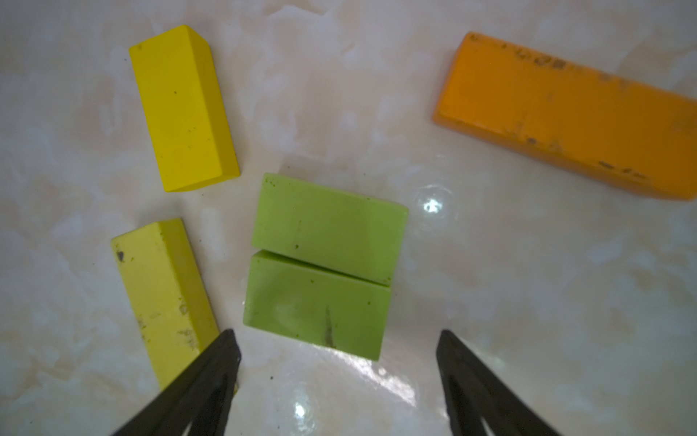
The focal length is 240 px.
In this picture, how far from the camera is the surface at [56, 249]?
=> 0.136 meters
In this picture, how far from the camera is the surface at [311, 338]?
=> 0.103 meters
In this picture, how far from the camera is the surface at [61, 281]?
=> 0.137 meters
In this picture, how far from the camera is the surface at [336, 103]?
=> 0.109 meters
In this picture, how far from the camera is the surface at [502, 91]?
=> 0.087 meters
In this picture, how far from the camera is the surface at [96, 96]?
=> 0.126 meters
